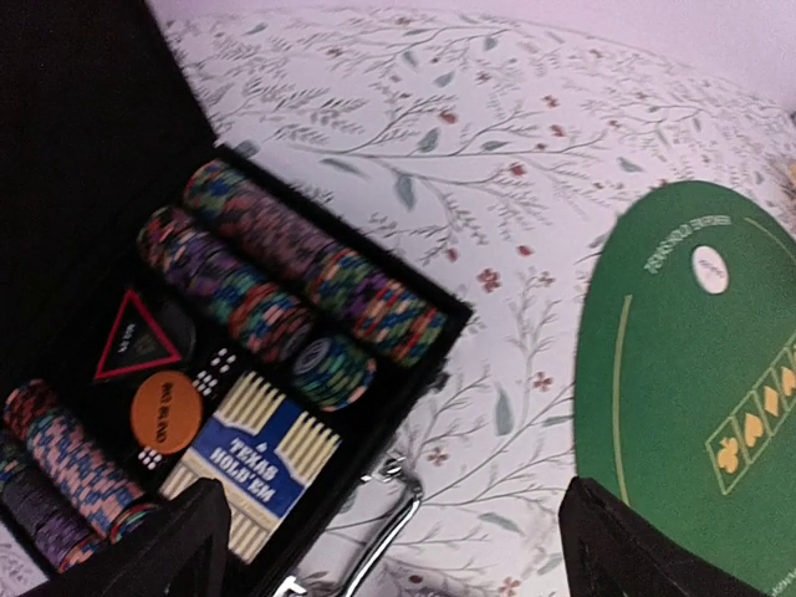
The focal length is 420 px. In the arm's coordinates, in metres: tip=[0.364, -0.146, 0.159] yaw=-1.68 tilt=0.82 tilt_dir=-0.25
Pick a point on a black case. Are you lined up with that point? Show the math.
Black case: at (106, 136)
Spot straight below the gripper: (361, 475)
Offset right in the image ≈ -0.163 m
Offset up in the image ≈ 0.172 m
Image right, in the arm's axes = (cos(yaw), sin(yaw)) = (cos(-1.68), sin(-1.68)) = (-0.109, -0.994)
Image up, in the arm's axes = (-sin(yaw), cos(yaw)) = (0.994, -0.109)
Move = offset right · image right + offset up · image up = -0.163 · (-0.109, -0.994) + 0.172 · (0.994, -0.109) = (0.189, 0.143) m
New position = tip + move = (0.364, -0.146) + (0.189, 0.143) = (0.553, -0.003) m
Length of the move = √(0.189² + 0.143²) = 0.237 m
Lined up (within 0.02 m)? 0.237 ≥ 0.02, so no
